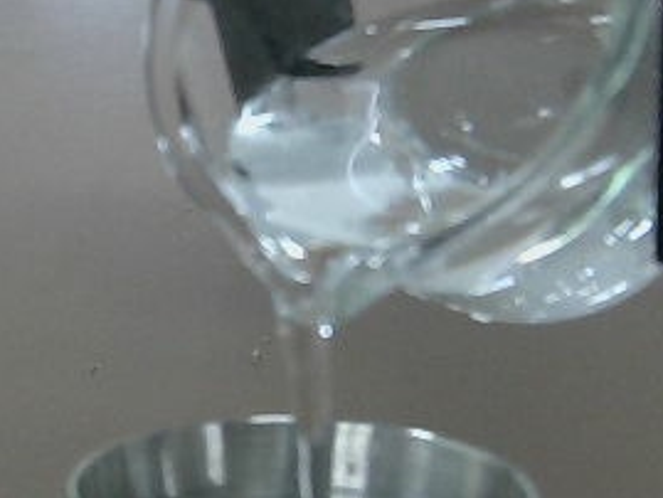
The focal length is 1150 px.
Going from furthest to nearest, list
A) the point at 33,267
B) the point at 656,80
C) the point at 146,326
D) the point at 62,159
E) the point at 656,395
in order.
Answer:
the point at 62,159 → the point at 33,267 → the point at 146,326 → the point at 656,395 → the point at 656,80

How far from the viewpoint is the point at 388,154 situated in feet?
0.46

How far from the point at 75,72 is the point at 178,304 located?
31.7 cm

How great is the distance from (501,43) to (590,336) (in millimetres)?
357

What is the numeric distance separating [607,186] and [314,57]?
38 mm

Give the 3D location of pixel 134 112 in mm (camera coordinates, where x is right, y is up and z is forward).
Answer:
(-121, 84, 696)

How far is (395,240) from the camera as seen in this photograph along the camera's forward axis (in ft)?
0.45

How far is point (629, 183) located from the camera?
13.8 centimetres

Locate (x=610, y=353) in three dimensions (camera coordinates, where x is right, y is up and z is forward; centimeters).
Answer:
(10.9, -4.2, 46.9)

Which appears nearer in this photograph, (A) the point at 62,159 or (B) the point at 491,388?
(B) the point at 491,388

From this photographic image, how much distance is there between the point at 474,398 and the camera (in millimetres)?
439

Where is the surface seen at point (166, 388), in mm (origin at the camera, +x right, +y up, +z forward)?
(-64, -54, 440)

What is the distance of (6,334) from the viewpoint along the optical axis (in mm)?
474

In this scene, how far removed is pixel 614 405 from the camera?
0.44 meters

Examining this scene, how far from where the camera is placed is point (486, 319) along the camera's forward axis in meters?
0.48

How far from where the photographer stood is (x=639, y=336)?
48.0 cm

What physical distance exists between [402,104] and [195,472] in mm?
51

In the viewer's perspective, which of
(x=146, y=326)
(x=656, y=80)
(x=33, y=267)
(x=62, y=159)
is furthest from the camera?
(x=62, y=159)

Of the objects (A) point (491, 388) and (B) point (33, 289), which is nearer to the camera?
(A) point (491, 388)

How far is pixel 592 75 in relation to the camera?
0.13 m

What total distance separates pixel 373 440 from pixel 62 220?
0.44 m

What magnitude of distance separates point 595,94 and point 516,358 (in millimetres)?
343

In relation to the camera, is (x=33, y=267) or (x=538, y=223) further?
(x=33, y=267)
